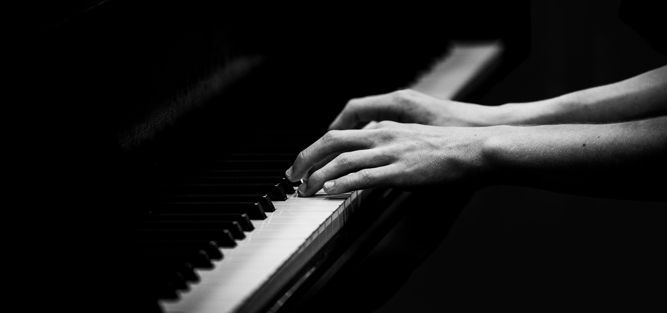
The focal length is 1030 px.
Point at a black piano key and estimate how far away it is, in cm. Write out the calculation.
Pixel: (235, 180)
Edges: (166, 180), (291, 184)
Size in pixels = √((291 − 166)² + (184 − 180)²) = 125 px
Actual size ≈ 9.0 cm
Depth = focal length × actual size ÷ size in pixels = 1030 × 9.0 ÷ 125 = 74.2 cm
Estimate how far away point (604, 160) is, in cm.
70.0
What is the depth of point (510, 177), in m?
0.735
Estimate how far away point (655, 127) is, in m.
0.689
